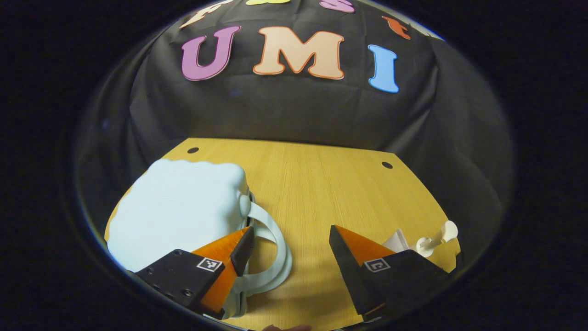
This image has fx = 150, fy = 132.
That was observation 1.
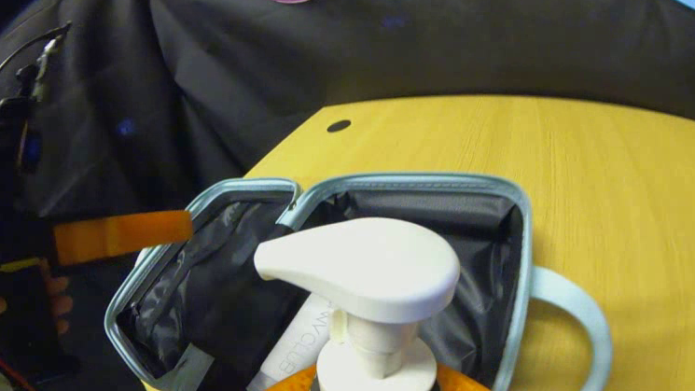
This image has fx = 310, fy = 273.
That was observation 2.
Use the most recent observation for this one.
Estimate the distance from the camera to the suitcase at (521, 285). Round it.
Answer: 16 cm.
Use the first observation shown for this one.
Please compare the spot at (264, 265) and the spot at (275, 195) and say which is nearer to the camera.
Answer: The spot at (264, 265).
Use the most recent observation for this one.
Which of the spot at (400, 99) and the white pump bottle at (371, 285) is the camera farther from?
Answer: The spot at (400, 99).
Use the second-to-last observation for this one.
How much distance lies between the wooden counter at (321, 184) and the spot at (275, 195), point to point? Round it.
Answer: 14 cm.
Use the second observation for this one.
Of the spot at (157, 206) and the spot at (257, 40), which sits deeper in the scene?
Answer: The spot at (157, 206).
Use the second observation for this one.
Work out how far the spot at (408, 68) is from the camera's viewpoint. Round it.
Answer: 58 cm.
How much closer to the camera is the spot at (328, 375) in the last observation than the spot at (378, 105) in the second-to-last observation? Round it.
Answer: 43 cm.
